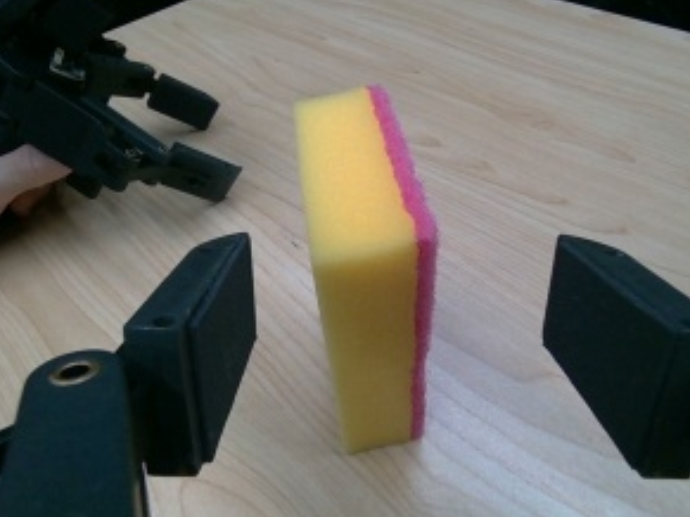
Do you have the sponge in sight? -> Yes.
